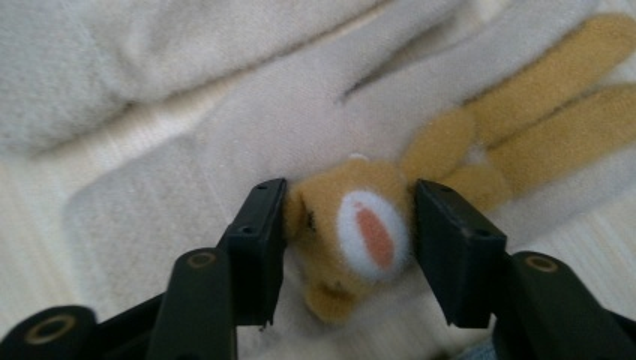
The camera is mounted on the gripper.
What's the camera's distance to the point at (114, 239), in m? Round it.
0.12m
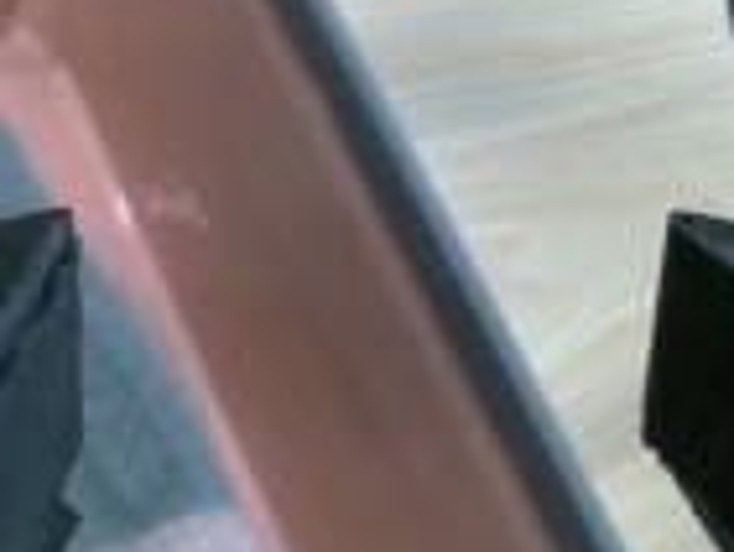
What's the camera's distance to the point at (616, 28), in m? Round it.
0.42m
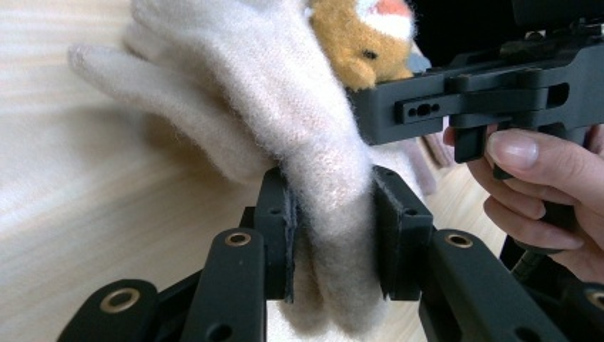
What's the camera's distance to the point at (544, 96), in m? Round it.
0.11m
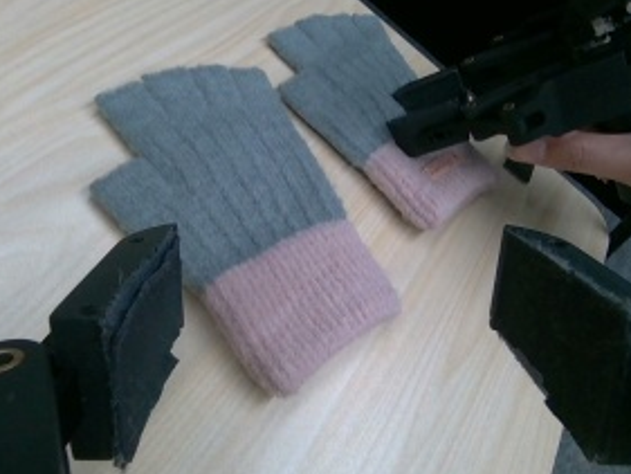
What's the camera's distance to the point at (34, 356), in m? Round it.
0.07m
